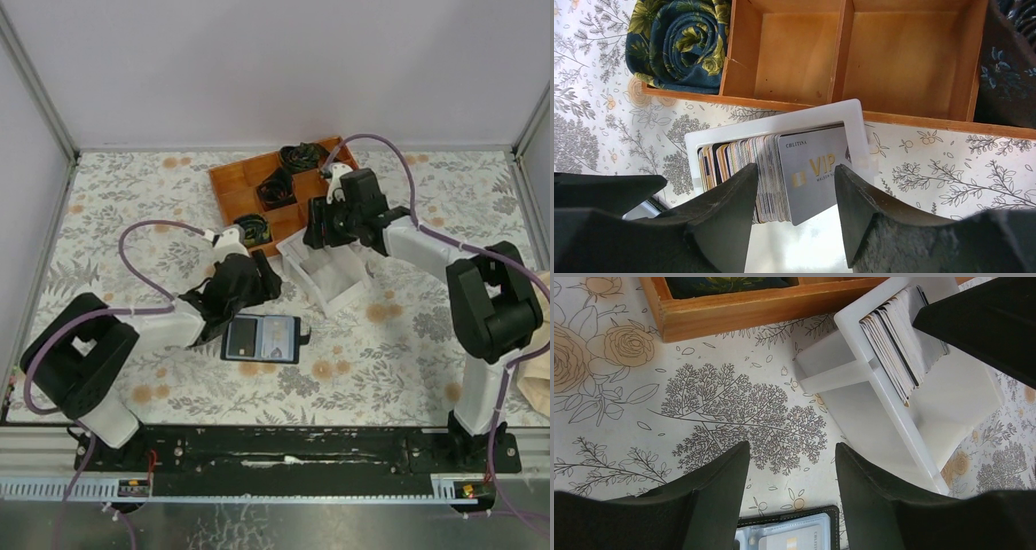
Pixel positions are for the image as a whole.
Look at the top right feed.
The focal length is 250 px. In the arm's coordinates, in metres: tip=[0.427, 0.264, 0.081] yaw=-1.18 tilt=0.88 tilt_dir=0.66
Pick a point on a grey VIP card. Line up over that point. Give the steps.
Grey VIP card: pixel (813, 170)
Spot straight below the gripper: (796, 169)
Gap right in the image ~ 0.009 m
Gap up in the image ~ -0.001 m
Image right, in the arm's axes = (cos(yaw), sin(yaw)) = (cos(-1.18), sin(-1.18)) = (0.381, -0.925)
Image up, in the arm's axes = (-sin(yaw), cos(yaw)) = (0.925, 0.381)
Move = gap right * image right + gap up * image up = 0.009 * (0.381, -0.925) + (-0.001) * (0.925, 0.381) = (0.003, -0.009) m
New position = tip + move = (0.427, 0.264) + (0.003, -0.009) = (0.430, 0.255) m
Distance to move = sqrt(0.003**2 + (-0.009)**2) = 0.009 m
Lined up before the move (within 0.02 m)? 0.009 < 0.02, so yes
